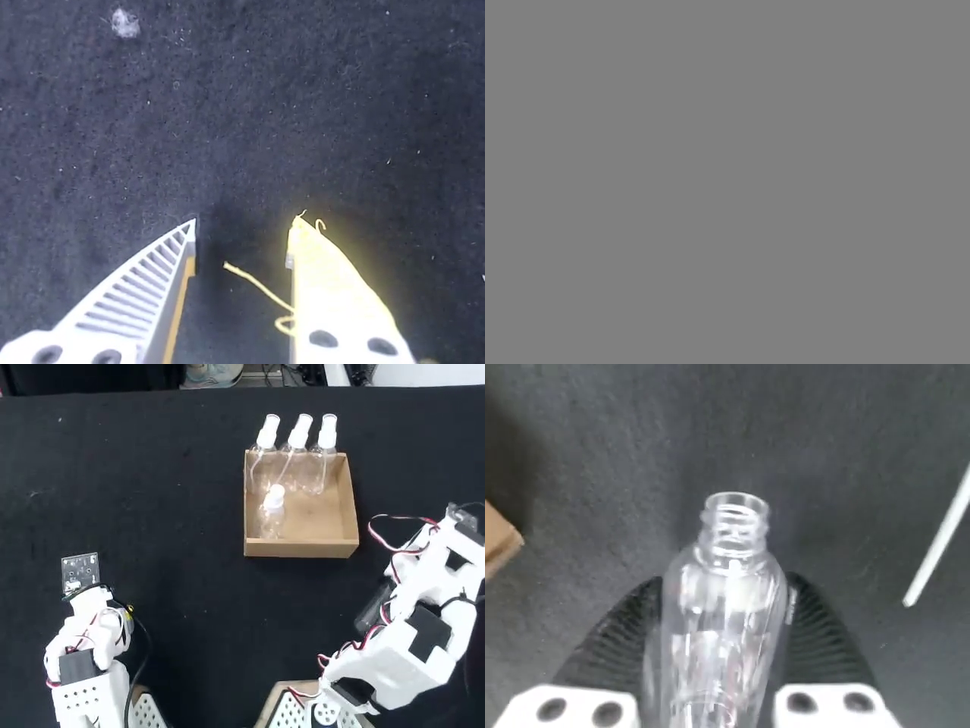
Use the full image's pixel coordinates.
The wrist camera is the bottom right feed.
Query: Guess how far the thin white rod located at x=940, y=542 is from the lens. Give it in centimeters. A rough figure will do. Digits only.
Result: 12
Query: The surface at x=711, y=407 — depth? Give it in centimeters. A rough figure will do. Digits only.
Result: 11
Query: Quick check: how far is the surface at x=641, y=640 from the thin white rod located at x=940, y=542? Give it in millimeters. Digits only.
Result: 106
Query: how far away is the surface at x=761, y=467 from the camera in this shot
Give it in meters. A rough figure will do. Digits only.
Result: 0.11
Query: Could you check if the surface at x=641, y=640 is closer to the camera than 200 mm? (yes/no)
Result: Yes
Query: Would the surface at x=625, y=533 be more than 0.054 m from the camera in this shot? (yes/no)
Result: Yes
